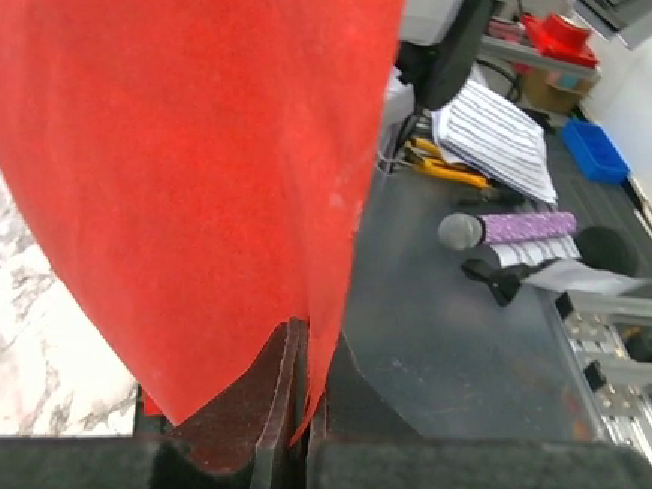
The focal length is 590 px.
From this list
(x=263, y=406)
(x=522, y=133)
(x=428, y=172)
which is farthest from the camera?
(x=522, y=133)

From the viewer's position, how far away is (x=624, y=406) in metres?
0.696

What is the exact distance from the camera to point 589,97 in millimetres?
3014

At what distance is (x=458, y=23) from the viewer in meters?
0.525

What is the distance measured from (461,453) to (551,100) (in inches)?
126.44

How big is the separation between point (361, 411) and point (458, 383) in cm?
60.1

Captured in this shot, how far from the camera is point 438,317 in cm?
71.4

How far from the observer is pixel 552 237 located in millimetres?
868

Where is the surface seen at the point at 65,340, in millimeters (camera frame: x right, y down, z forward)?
(-250, 92, 562)

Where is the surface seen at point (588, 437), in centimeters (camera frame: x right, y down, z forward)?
(30.3, 22.3, 66.0)

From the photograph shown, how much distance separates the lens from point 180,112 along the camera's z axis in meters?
0.159

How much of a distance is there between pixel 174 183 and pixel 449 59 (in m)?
0.439

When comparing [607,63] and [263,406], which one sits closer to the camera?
[263,406]

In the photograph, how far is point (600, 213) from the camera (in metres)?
2.580

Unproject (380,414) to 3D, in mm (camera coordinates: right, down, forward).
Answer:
(8, 25, 85)

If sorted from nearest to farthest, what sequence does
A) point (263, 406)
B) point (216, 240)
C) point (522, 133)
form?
point (263, 406), point (216, 240), point (522, 133)

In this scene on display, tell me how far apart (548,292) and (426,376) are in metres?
0.265

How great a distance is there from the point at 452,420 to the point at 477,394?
0.173 ft

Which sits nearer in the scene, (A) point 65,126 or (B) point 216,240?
(B) point 216,240

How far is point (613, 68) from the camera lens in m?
2.853

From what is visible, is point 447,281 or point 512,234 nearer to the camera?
point 447,281

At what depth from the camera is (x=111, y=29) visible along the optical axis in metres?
0.170

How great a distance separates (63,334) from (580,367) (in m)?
0.603
